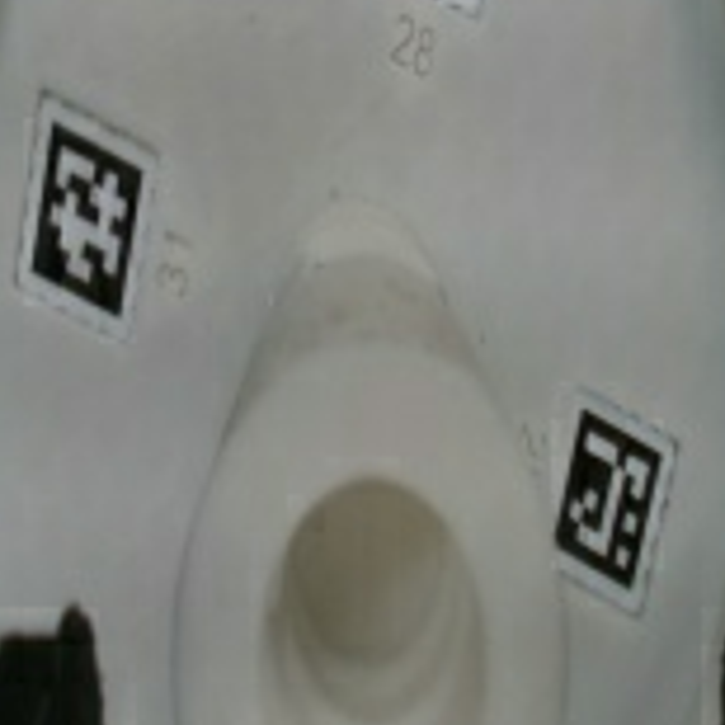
point <628, 242> distance from lens:
17 centimeters
point <670, 473> distance from lens:
18 centimeters
point <303, 369> distance from lens:
8 centimeters
point <449, 440> distance from lens:
8 centimeters
point <181, 162> distance from lens:
16 centimeters
point <280, 167> distance from lens:
17 centimeters
Euclidean point <670, 473>–point <449, 440>:
12 centimeters
